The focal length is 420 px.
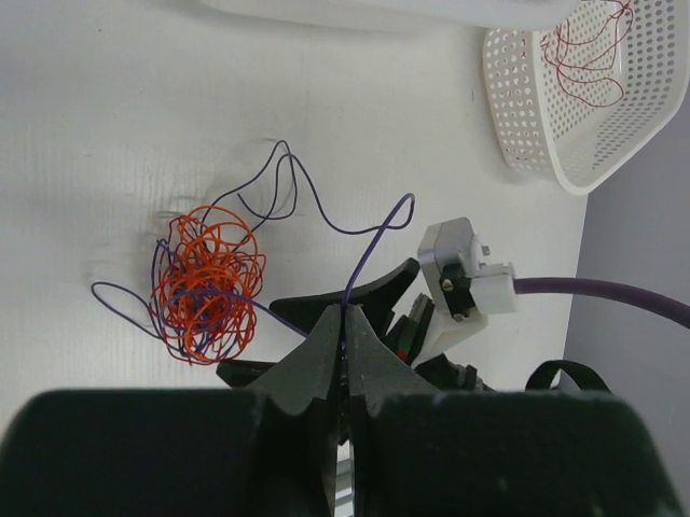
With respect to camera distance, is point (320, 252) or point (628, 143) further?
point (628, 143)

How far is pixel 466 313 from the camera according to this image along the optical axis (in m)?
0.213

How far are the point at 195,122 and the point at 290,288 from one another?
16.4 centimetres

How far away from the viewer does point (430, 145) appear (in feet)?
1.510

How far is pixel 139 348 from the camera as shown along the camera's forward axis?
33.9cm

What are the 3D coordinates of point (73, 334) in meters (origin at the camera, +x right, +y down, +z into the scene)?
(-0.189, 0.047, 0.314)

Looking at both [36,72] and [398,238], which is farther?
[398,238]

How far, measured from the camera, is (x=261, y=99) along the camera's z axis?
1.158 feet

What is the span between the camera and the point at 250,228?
0.368 m

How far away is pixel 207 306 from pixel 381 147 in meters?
0.235

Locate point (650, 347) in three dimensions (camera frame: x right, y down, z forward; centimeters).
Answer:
(51.1, 12.1, 65.1)

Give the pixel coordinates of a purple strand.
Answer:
(371, 242)

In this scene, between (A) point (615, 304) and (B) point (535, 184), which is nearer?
(B) point (535, 184)

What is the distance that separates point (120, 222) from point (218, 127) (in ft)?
0.347

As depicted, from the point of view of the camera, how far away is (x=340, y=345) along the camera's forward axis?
4.16 inches

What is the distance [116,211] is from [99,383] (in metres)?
0.134

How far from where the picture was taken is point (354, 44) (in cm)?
39.0

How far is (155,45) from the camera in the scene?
0.306 m
